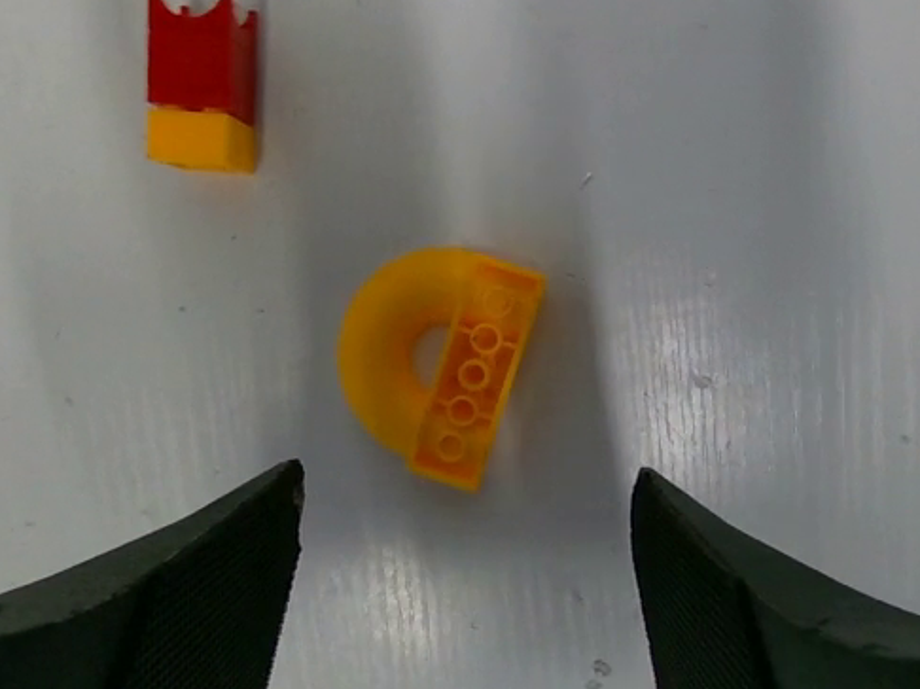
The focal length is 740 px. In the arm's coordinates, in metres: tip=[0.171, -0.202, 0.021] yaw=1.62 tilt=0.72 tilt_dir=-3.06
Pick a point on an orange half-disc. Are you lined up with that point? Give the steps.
Orange half-disc: at (442, 364)
Going straight down, the gripper lands at: (467, 467)
Error right in the picture ≈ -0.005 m
Error up in the picture ≈ 0.022 m
Picture right, in the arm's axes = (cos(yaw), sin(yaw)) = (cos(1.62), sin(1.62)) = (-0.049, 0.999)
Picture up, in the arm's axes = (-sin(yaw), cos(yaw)) = (-0.999, -0.049)
Move = error right × picture right + error up × picture up = -0.005 × (-0.049, 0.999) + 0.022 × (-0.999, -0.049) = (-0.022, -0.006) m
New position = tip + move = (0.171, -0.202) + (-0.022, -0.006) = (0.149, -0.208) m
Length of the move = √((-0.022)² + (-0.006)²) = 0.023 m
Lined up (within 0.02 m)? 0.023 ≥ 0.02, so no
